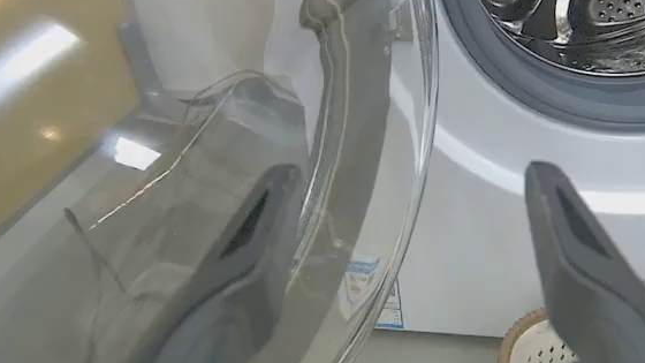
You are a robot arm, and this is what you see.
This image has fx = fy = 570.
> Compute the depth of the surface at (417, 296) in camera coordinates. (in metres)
0.645 meters
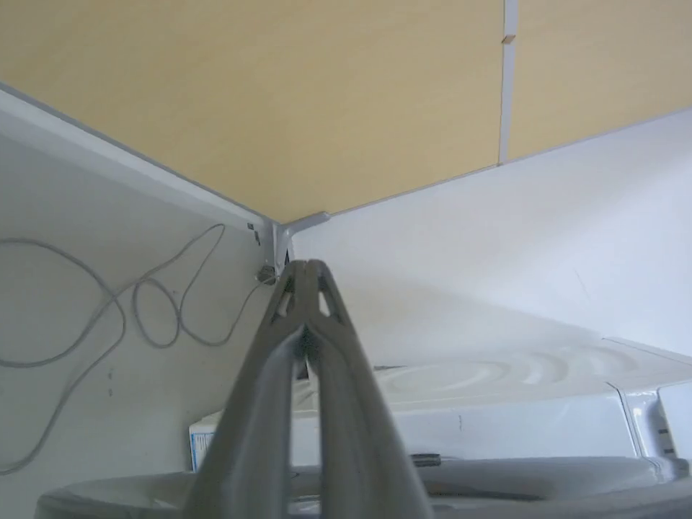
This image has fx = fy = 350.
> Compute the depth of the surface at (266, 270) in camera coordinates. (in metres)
1.147 meters
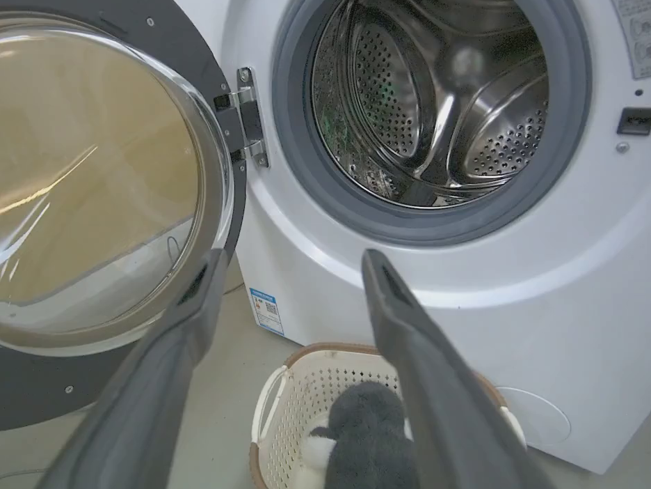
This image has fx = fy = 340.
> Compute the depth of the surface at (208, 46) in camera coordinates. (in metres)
0.395 meters
